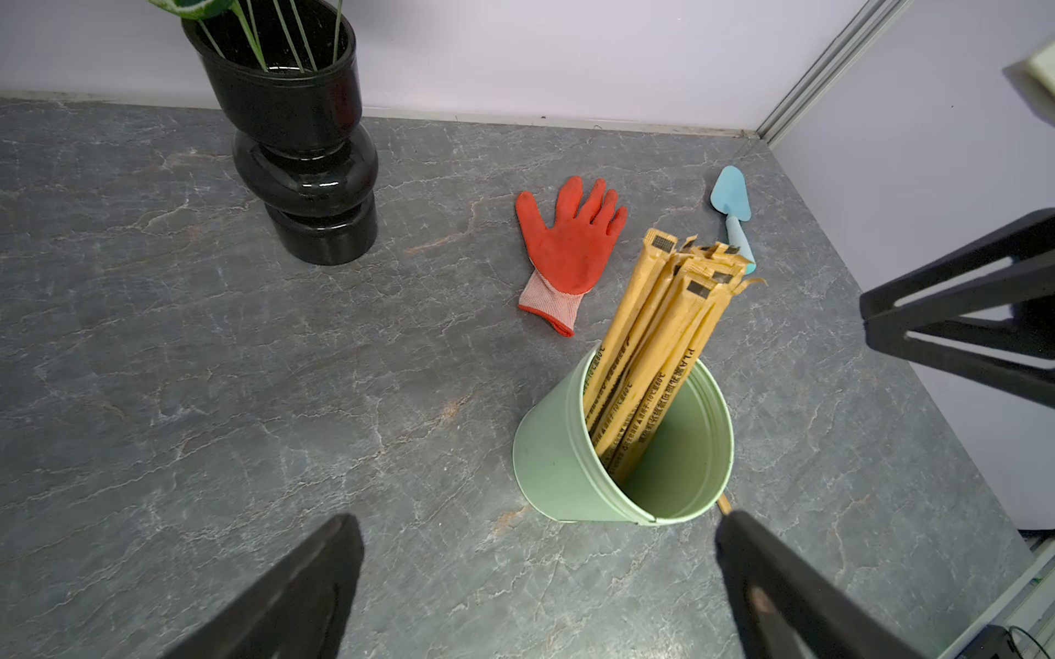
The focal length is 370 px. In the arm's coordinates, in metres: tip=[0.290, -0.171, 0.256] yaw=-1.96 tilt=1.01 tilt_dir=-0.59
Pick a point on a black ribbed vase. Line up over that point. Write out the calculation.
Black ribbed vase: pixel (305, 154)
Going straight down, the gripper lands at: (443, 543)
Offset right in the picture: about -0.134 m
Offset up in the picture: about 0.230 m
Picture right, in the arm's axes = (cos(yaw), sin(yaw)) = (cos(-1.96), sin(-1.96)) = (-0.379, -0.925)
Picture up, in the arm's axes = (-sin(yaw), cos(yaw)) = (0.925, -0.379)
Move = offset right * picture right + offset up * picture up = -0.134 * (-0.379, -0.925) + 0.230 * (0.925, -0.379) = (0.264, 0.037) m
Goal = tip + move = (0.290, -0.171) + (0.264, 0.037) = (0.554, -0.134) m
Distance to move = sqrt(0.264^2 + 0.037^2) = 0.267 m
Lined up already (within 0.02 m)? 0.267 >= 0.02, so no
